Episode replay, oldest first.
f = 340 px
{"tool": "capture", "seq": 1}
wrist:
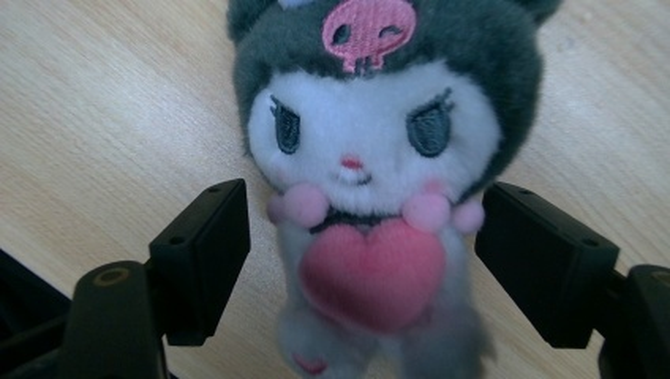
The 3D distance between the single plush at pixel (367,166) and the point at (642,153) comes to 0.104 metres.
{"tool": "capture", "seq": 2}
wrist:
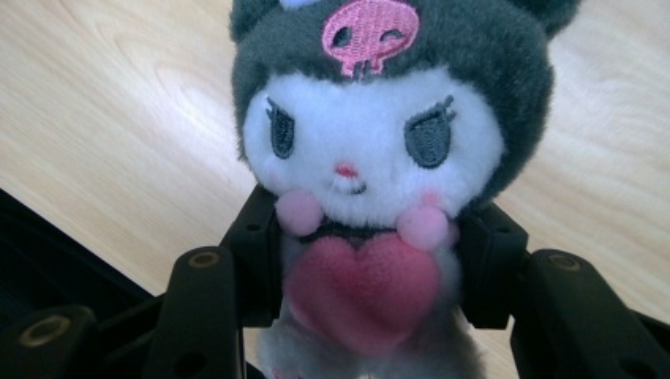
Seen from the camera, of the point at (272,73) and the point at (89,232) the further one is the point at (89,232).
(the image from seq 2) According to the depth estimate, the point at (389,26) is 0.066 metres from the camera.
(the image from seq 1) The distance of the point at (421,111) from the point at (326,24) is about 0.027 metres.
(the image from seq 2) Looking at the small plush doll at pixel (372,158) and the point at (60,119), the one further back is the point at (60,119).
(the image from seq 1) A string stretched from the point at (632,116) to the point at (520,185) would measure 0.041 metres.
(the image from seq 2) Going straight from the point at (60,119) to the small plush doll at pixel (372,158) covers 0.251 metres.
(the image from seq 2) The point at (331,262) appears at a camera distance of 0.075 metres.
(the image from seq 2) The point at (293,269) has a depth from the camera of 0.079 metres.
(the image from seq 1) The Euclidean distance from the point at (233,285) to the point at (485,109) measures 0.070 metres.
